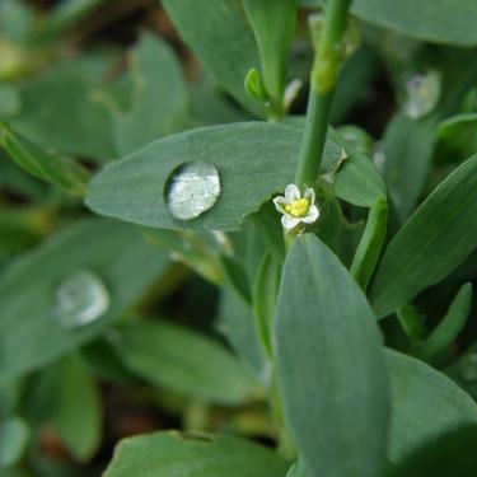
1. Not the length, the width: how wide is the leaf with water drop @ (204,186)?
0.8 centimetres
